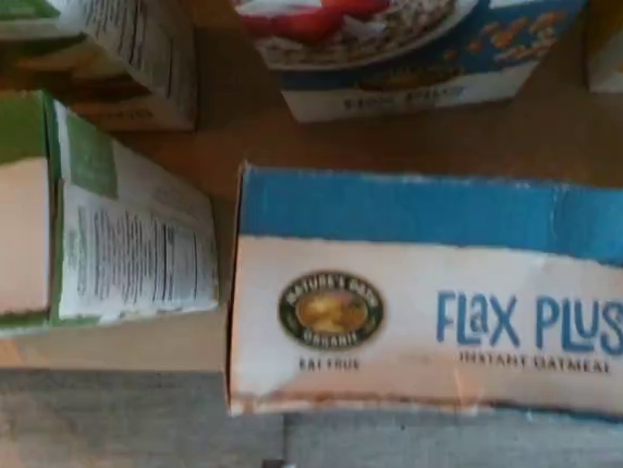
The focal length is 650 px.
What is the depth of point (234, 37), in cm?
39.0
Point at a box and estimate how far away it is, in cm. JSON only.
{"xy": [95, 238], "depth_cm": 20.5}
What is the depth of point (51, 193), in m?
0.183
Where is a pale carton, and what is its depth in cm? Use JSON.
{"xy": [390, 290], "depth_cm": 18.0}
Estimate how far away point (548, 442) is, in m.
0.439
